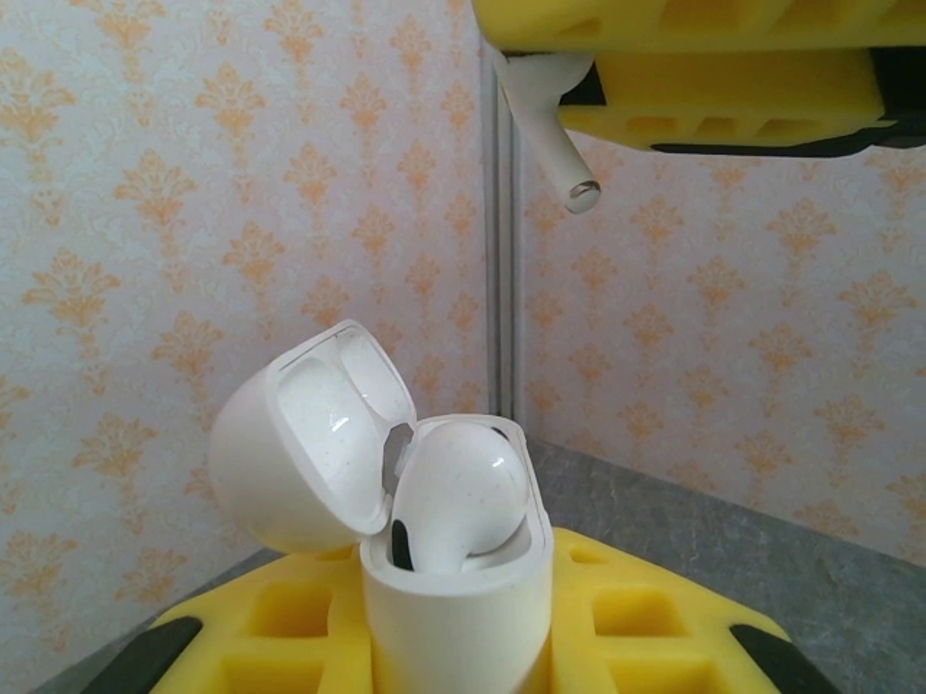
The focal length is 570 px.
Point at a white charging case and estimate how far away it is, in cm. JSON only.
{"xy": [297, 440], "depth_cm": 5.3}
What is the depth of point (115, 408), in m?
0.43
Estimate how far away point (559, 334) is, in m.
0.75
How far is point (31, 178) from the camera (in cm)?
36.3
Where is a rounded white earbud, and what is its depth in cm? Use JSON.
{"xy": [460, 495], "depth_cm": 5.9}
